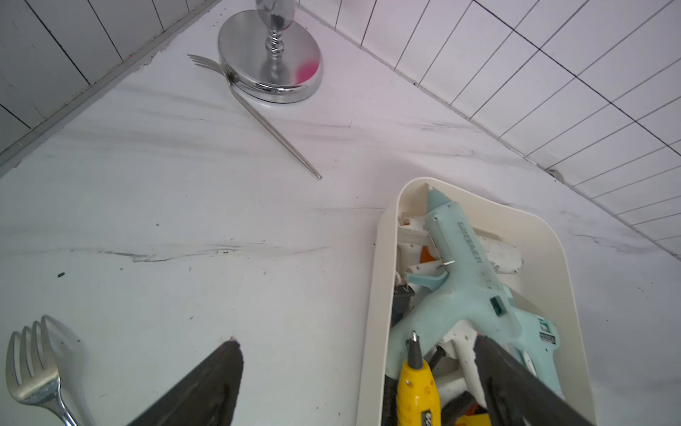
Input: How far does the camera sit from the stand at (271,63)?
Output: 0.338 m
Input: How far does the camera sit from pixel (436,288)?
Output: 0.248 m
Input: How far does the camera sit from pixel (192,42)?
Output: 0.326 m
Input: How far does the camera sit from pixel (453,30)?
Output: 0.384 m
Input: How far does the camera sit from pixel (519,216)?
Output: 0.327 m
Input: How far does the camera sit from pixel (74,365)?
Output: 0.197 m
